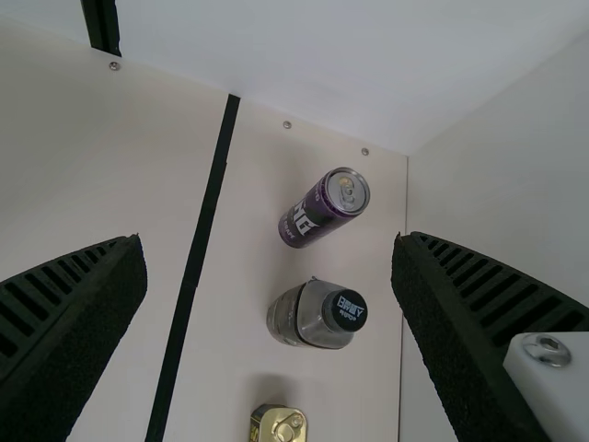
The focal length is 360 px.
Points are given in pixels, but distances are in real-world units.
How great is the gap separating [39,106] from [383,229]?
0.50 metres

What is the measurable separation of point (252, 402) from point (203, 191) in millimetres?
272

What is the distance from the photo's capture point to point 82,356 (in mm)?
77

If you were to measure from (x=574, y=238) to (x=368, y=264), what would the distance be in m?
0.26

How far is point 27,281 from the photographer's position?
0.08 metres

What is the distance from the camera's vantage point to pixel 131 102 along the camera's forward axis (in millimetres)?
488

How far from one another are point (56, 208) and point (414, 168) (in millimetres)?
522

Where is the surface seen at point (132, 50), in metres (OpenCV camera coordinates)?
(-0.222, -0.233, 0.490)

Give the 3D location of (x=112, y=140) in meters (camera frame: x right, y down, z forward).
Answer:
(-0.236, -0.104, 0.464)

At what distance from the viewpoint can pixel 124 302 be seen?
99 millimetres

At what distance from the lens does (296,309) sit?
1.192 feet

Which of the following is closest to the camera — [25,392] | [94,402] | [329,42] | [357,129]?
[25,392]

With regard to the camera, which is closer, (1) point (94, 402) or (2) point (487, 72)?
(1) point (94, 402)

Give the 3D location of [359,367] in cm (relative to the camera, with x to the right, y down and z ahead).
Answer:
(8.7, 20.0, 48.9)

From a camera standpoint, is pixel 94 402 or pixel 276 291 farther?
pixel 276 291

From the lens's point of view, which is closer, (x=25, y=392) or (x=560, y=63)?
(x=25, y=392)

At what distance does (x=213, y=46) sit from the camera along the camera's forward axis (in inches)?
18.47

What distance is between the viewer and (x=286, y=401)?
44.3 centimetres

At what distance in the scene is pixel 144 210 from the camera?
452 millimetres

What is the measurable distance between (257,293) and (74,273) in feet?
1.28

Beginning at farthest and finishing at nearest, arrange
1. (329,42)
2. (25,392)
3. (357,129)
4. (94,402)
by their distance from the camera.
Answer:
1. (357,129)
2. (329,42)
3. (94,402)
4. (25,392)

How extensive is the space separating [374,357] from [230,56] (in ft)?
1.49

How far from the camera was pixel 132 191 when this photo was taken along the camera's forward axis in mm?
454
